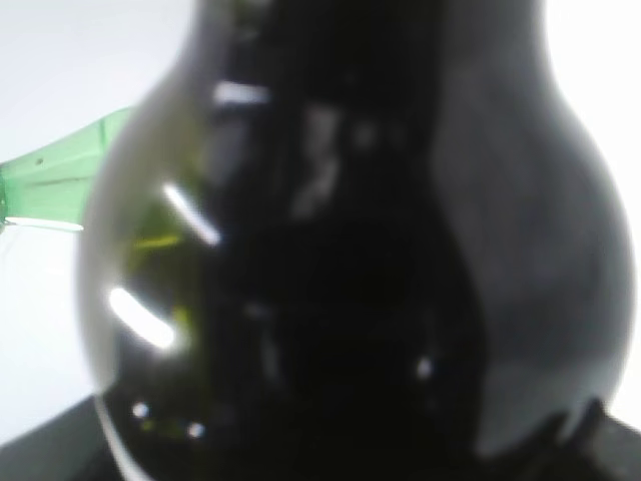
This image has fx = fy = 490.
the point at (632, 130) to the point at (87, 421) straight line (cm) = 19
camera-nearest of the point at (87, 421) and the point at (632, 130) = point at (87, 421)
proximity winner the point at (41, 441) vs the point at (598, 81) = point at (41, 441)
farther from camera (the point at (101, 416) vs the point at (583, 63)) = point at (583, 63)
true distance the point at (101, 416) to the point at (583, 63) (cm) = 20
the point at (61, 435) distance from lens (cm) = 7
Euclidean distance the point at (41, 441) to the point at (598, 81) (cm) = 21
